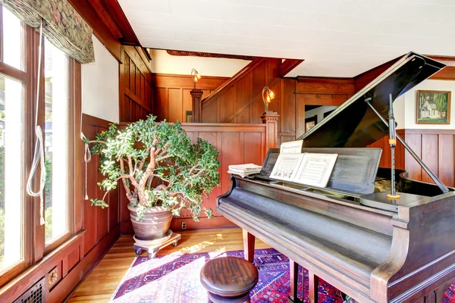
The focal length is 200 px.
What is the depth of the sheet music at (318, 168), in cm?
130.5
